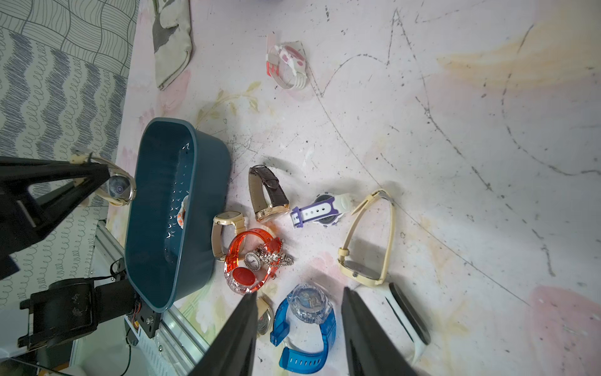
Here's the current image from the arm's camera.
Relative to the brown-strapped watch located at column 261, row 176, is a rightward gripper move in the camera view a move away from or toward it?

away from

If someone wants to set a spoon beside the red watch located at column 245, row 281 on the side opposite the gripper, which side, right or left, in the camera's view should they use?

left

